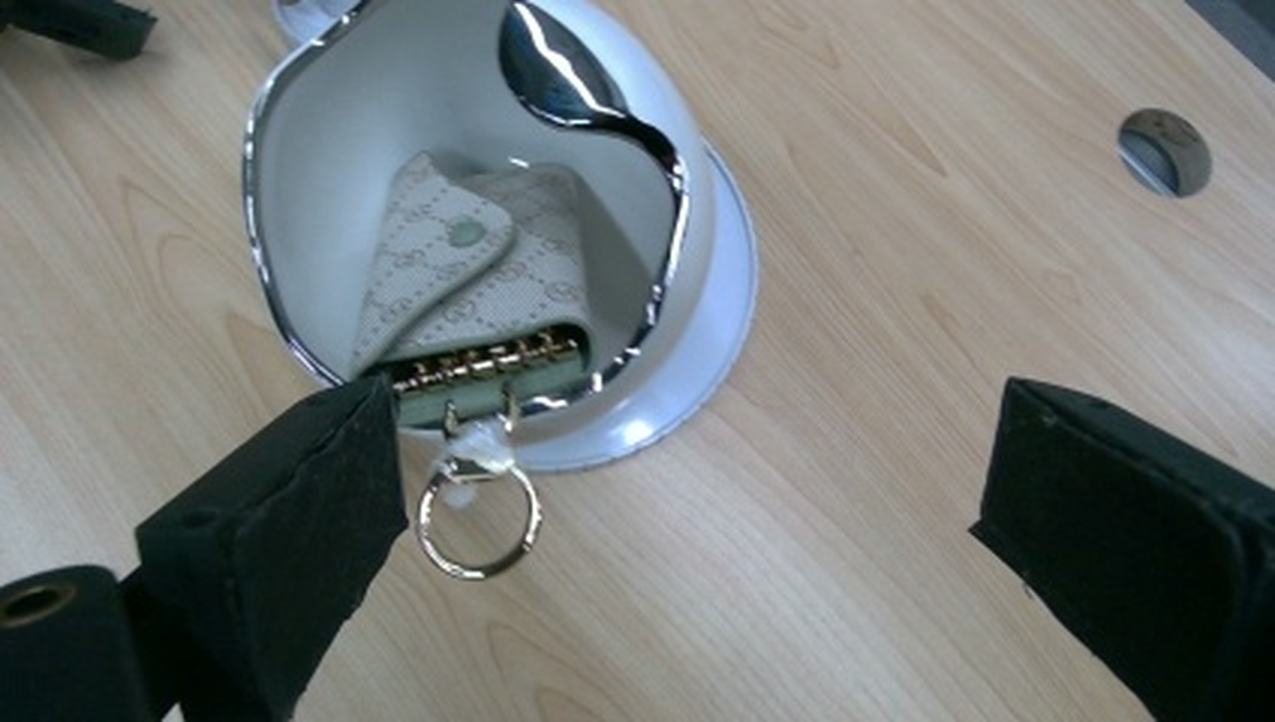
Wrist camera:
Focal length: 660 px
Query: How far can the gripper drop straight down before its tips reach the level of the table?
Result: The drop is 5.7 inches.
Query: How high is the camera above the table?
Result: The camera is at 10.0 inches.
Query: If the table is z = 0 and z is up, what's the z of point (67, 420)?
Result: It's 0.0 inches up.
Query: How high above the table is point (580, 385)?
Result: It's 3.6 inches up.
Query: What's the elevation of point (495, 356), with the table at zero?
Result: Its height is 3.7 inches.
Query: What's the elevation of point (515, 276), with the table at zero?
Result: It's 3.5 inches up.
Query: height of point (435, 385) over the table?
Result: Its height is 3.6 inches.
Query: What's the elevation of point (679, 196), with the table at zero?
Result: It's 4.3 inches up.
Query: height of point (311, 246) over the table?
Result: Its height is 2.4 inches.
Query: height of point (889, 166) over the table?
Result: It's 0.0 inches up.
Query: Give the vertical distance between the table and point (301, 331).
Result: Its height is 2.6 inches.
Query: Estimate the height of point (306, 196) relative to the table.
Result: Its height is 2.6 inches.
